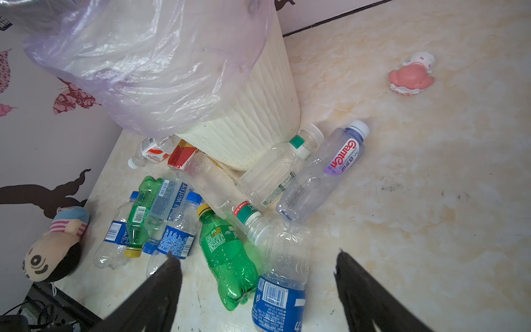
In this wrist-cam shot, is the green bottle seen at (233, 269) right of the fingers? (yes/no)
no

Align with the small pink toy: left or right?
right

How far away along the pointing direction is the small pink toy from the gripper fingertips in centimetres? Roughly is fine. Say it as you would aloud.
twenty-six centimetres

